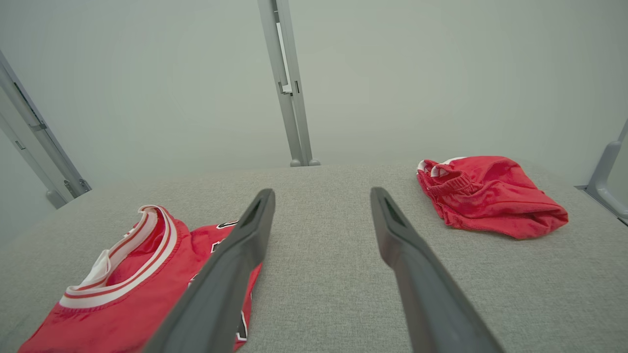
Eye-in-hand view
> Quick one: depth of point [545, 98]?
Maybe 640 mm.
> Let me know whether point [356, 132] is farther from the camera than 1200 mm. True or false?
false
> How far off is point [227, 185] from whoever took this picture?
It's about 496 mm away.
